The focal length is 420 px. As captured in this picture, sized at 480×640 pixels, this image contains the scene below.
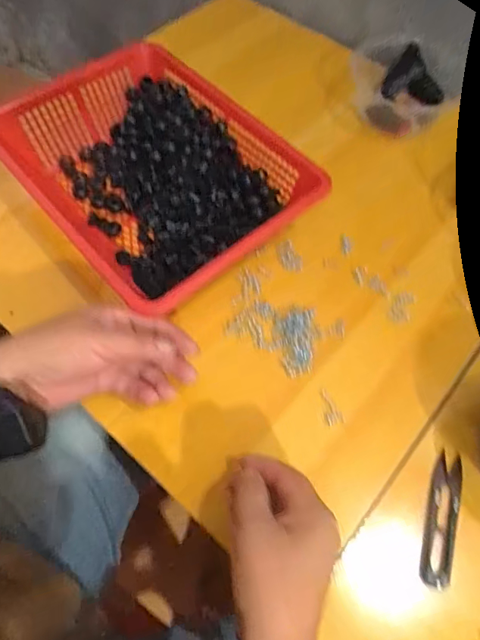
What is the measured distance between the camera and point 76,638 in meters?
0.238

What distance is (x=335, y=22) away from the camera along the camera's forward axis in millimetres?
703

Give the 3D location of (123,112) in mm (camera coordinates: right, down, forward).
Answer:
(-138, -246, 498)

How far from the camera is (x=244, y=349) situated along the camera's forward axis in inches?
15.65

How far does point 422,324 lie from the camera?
1.344 feet

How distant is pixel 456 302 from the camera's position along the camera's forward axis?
1.376 feet

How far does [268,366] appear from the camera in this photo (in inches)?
15.33

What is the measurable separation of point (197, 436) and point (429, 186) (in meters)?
0.383

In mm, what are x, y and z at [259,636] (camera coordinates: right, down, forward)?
(10, 166, 221)

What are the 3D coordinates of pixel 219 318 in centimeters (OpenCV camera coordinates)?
(-1.9, -0.1, 40.9)

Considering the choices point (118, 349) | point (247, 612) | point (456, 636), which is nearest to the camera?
point (247, 612)

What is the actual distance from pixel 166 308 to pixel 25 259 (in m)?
0.190

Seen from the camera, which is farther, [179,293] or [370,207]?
[370,207]

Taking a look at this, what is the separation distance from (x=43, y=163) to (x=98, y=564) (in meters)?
0.435

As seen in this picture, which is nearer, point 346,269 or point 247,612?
point 247,612

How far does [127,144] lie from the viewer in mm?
482

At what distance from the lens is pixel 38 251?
435 millimetres

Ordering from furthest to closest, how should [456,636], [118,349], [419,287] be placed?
[419,287] → [456,636] → [118,349]

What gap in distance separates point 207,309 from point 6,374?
18.8 cm

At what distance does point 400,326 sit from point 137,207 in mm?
303

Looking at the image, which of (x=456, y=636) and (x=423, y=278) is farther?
(x=423, y=278)

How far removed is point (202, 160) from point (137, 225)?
10.1cm

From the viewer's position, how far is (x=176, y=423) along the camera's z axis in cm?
36.3
